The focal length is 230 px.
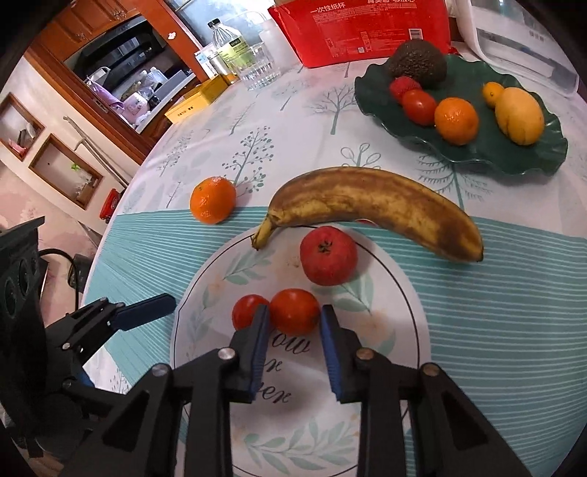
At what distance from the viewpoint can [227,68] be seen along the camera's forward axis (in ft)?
1.373

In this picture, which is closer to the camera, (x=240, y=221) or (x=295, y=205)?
(x=295, y=205)

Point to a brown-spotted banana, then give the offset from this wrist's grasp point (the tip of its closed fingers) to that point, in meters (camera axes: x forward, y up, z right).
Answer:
[374, 205], offset (-0.011, 0.063, 0.043)

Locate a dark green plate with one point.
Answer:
(520, 154)

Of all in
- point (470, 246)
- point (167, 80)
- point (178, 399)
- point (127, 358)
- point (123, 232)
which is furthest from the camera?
point (167, 80)

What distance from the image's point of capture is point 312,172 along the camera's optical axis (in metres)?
0.143

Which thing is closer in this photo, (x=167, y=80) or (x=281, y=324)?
(x=281, y=324)

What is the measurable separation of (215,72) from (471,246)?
708 millimetres

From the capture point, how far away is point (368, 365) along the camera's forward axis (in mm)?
71

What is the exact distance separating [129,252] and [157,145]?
1.239 ft

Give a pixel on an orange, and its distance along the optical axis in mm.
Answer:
(212,200), 184 mm

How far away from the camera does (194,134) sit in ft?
1.219

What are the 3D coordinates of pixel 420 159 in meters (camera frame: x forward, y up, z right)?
(0.148, 0.075, 0.101)

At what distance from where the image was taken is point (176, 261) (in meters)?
0.217

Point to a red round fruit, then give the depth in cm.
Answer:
(328, 254), 12.1 cm

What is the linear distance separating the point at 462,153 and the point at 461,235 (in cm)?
7.7

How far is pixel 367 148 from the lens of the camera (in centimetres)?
17.3

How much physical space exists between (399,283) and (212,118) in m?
0.444

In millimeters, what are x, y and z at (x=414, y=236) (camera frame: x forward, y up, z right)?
(110, 9, 65)

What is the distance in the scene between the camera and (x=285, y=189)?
0.150 metres

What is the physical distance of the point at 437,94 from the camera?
159mm
